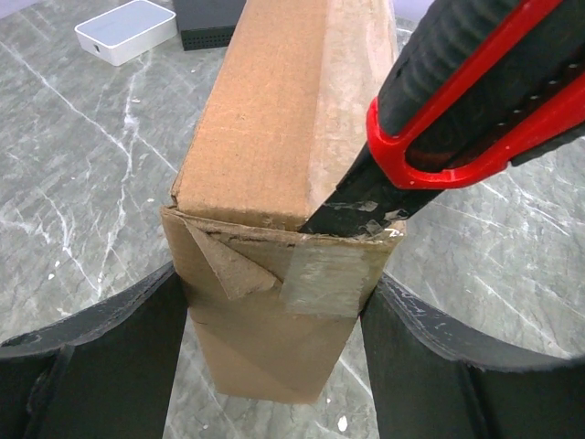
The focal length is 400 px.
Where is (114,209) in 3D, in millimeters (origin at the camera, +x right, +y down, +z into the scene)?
(-146, -8, 323)

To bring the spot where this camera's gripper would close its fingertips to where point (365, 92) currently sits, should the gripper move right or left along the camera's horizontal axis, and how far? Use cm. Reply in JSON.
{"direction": "right", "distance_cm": 3.0}

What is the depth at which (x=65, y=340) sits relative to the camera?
73 millimetres

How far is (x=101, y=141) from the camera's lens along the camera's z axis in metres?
0.371

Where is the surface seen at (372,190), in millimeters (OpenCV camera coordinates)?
(18, -6, 89)

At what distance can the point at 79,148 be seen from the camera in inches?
14.32

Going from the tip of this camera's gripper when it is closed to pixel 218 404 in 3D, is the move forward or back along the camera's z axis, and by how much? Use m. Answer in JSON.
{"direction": "forward", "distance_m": 0.090}

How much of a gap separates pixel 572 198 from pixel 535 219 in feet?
0.177

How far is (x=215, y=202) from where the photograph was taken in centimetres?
10.0

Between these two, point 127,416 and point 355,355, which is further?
point 355,355

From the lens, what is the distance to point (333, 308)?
12.6 cm

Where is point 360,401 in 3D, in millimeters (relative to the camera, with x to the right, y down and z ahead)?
(42, 114, 244)

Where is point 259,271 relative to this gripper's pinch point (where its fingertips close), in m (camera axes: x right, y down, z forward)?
(-0.003, -0.004, -0.038)

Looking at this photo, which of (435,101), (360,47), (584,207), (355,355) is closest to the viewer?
(435,101)

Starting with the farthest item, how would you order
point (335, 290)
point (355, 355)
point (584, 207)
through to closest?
1. point (584, 207)
2. point (355, 355)
3. point (335, 290)

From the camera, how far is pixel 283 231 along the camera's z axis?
0.101 meters

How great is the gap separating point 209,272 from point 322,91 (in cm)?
6.7

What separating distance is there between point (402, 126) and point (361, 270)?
0.049 m

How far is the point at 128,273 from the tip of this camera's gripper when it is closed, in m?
0.182

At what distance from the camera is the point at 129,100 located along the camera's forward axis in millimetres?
411

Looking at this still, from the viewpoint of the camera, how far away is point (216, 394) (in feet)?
0.793

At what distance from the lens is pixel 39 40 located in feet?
1.539

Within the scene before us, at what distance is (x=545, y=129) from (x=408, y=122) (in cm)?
2.2

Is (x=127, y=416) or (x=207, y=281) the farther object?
(x=207, y=281)

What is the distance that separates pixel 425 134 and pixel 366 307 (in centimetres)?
7.1

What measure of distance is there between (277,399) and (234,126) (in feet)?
0.567

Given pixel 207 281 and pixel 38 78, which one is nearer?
pixel 207 281
